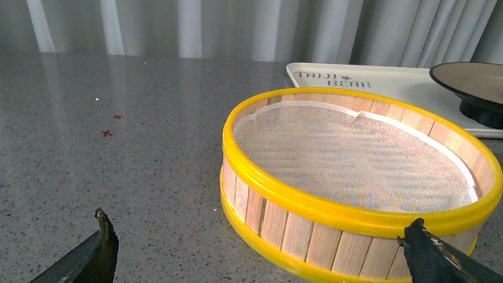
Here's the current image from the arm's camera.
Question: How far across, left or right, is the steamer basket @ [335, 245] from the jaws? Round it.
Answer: 0.06 meters right

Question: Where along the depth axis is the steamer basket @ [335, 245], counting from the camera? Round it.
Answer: Around 0.22 meters

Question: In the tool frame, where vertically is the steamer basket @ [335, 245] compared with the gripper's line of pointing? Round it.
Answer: 0.08 meters down

